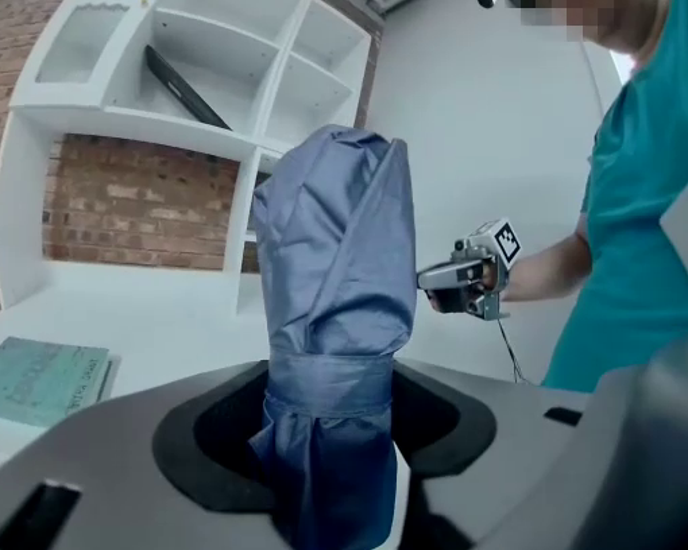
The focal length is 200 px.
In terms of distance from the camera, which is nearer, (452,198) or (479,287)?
(479,287)

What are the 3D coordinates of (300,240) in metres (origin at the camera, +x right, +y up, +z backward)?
(-0.020, 0.016, -0.093)

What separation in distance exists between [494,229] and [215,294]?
781mm

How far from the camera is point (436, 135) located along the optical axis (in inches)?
28.08

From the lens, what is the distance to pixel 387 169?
9.5 centimetres

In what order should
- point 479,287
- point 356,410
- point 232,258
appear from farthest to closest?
1. point 232,258
2. point 479,287
3. point 356,410

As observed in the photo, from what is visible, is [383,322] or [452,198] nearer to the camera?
[383,322]

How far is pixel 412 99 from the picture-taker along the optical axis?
76.6cm

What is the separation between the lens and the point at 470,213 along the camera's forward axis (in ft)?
2.146

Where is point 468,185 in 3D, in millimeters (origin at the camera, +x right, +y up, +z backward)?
(458, 319, -649)

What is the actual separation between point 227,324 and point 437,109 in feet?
3.747

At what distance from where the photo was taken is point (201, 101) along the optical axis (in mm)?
375

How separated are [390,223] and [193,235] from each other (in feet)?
2.620

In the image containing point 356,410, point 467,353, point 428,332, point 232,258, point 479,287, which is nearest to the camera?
point 356,410

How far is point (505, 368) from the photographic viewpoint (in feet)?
1.781

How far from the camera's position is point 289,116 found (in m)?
0.650

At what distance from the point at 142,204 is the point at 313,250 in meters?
0.808

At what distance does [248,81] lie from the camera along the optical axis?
51.0 centimetres

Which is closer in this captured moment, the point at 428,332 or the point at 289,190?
the point at 289,190

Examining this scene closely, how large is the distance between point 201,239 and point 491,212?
41.06 inches

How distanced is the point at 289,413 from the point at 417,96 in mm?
1183

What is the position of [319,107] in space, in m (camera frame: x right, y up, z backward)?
(-0.089, 0.675, -0.668)

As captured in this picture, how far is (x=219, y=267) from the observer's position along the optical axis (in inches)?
28.81
